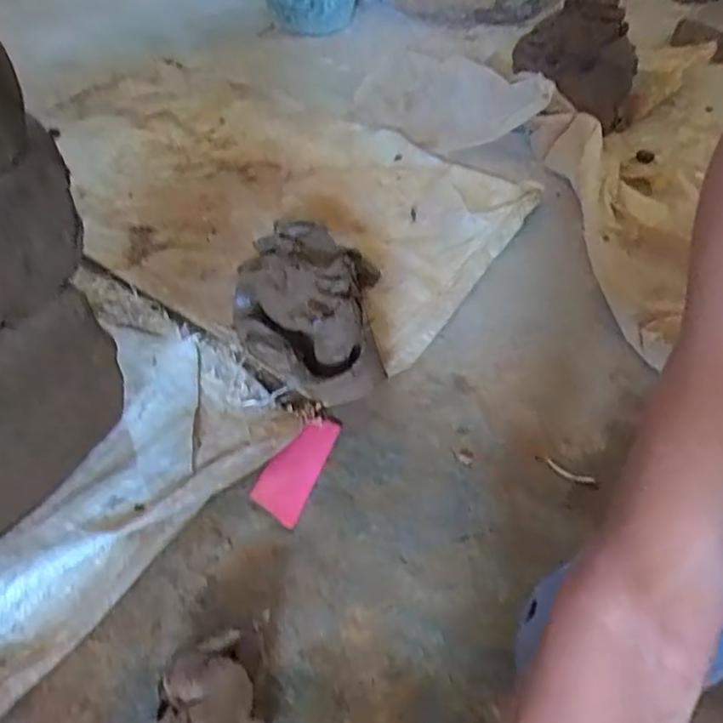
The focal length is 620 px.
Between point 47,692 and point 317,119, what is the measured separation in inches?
29.31

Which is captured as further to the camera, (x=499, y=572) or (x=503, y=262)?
(x=503, y=262)

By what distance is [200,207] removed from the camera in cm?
81.8

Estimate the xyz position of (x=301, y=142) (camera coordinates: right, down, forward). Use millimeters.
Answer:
(-85, -310, 873)

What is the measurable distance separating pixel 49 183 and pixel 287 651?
1.188 feet

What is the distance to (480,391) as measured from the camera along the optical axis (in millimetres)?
624

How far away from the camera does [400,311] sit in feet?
2.290

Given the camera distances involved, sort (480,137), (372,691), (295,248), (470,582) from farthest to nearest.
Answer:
(480,137), (295,248), (470,582), (372,691)

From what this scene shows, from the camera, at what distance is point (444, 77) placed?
3.040 feet

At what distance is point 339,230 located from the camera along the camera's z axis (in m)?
0.794

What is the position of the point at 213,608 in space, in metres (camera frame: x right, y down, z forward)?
(-0.113, 0.188, 0.469)

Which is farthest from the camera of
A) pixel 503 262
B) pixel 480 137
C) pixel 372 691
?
pixel 480 137

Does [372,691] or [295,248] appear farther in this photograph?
[295,248]

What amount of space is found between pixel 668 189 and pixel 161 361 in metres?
0.720

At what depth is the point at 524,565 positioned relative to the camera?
510mm

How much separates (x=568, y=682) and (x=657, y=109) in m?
0.970

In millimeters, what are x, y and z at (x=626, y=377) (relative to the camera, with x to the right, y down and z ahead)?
(275, 16, 641)

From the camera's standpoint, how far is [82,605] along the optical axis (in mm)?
467

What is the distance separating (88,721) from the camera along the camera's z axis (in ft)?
1.393

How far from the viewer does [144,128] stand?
95.4 cm

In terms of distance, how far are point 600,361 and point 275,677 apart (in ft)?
1.445

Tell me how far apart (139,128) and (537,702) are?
0.941 meters

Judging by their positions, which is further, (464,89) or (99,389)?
(464,89)
